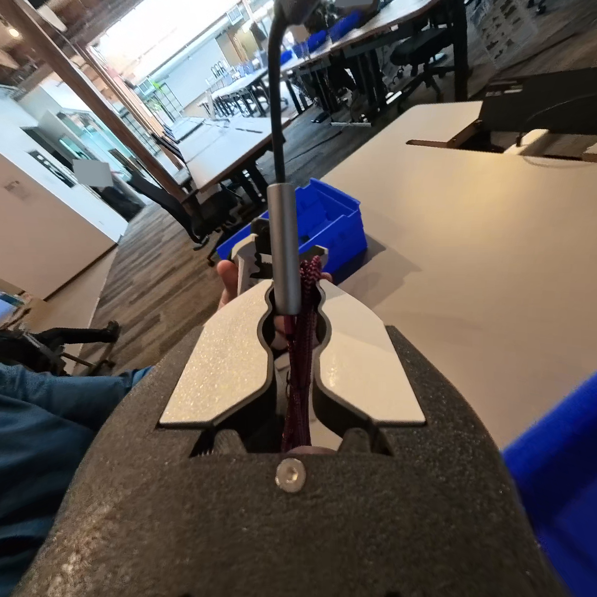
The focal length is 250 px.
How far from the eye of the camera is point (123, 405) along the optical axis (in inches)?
2.62

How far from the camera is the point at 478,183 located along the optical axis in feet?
1.516

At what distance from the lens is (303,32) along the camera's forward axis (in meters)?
2.737

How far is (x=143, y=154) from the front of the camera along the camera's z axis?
3207 mm

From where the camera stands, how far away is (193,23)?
4979 mm

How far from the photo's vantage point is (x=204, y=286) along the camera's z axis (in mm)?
2424

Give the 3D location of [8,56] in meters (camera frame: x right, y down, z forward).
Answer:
(-5.185, -4.328, 4.484)

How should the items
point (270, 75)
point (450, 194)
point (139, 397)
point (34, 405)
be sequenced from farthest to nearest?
point (450, 194) > point (34, 405) > point (270, 75) > point (139, 397)

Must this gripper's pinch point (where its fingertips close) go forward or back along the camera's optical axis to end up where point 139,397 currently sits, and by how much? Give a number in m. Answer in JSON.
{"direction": "back", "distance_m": 0.076}

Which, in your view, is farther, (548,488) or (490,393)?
(490,393)

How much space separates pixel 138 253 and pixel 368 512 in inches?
197.38

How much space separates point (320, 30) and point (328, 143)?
1.213m

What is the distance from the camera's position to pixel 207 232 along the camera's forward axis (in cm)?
220.2

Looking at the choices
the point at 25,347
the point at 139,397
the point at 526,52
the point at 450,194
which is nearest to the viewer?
the point at 139,397

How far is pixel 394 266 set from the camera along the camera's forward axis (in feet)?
1.450

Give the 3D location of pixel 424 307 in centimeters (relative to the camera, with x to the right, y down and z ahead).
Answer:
(18.6, 1.3, 36.9)

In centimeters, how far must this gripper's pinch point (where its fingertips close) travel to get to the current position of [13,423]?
48.1

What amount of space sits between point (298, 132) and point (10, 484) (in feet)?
15.370

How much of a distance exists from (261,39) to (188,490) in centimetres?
518.0

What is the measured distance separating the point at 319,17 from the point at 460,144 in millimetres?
3592

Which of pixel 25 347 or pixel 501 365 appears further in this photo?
pixel 25 347

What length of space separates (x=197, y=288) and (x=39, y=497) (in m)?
2.271

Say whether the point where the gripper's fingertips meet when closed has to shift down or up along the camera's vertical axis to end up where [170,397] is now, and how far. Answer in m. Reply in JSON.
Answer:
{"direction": "down", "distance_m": 0.036}

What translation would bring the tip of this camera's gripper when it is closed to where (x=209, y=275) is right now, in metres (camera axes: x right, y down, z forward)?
(-0.894, -0.225, 2.377)

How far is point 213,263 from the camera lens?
103.36 inches

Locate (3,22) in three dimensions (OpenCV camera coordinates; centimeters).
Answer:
(-459.3, -430.7, 390.5)
